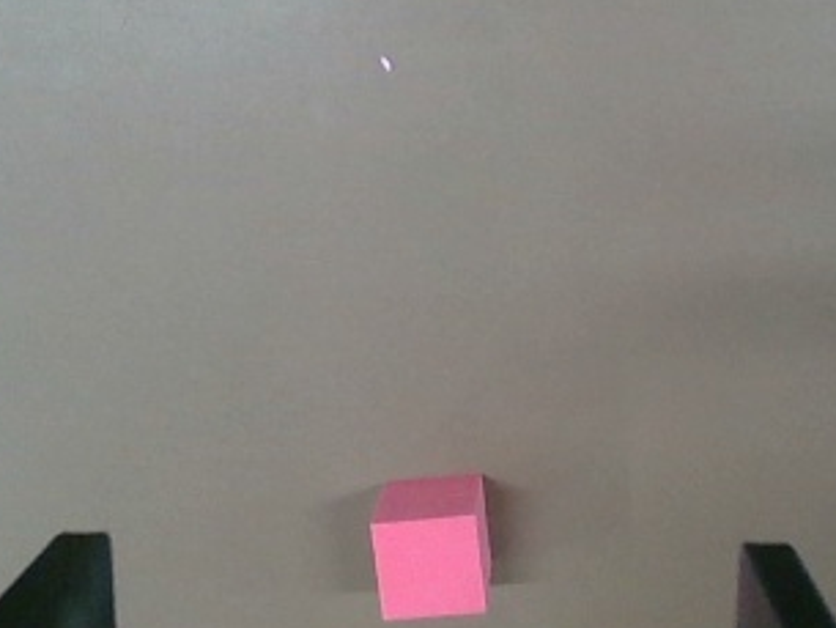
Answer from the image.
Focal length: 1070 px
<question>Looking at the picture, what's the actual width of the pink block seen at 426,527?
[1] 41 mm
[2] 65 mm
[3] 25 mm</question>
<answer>[2] 65 mm</answer>
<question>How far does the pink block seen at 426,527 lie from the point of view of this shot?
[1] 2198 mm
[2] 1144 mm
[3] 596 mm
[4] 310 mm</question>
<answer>[3] 596 mm</answer>
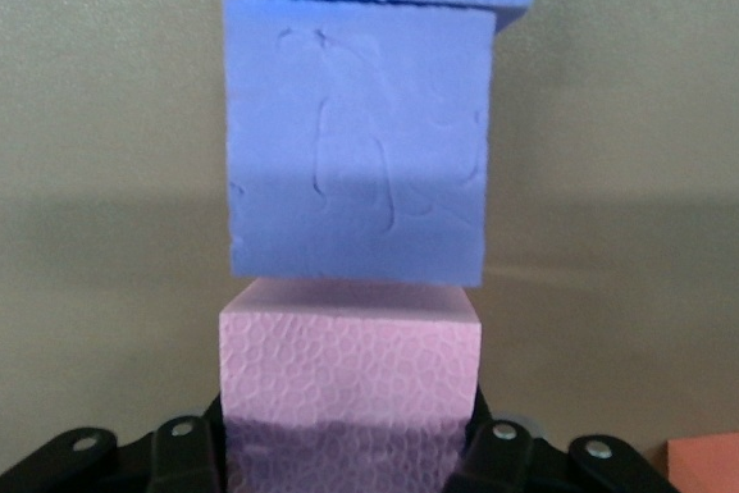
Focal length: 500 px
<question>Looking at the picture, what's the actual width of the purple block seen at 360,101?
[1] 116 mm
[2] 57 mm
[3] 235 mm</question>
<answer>[2] 57 mm</answer>
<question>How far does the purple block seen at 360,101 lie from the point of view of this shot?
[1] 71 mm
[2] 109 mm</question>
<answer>[2] 109 mm</answer>
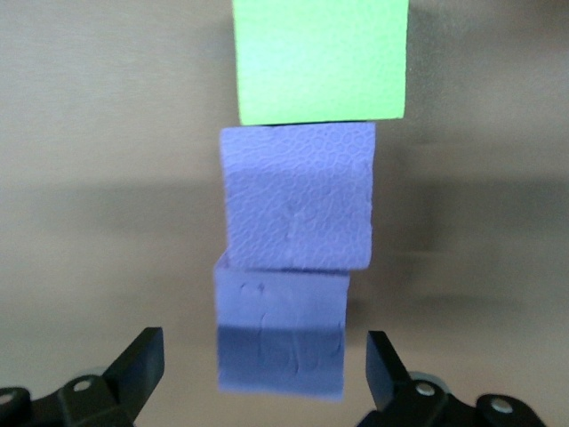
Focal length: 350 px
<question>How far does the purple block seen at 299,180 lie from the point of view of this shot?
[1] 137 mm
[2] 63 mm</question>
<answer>[1] 137 mm</answer>
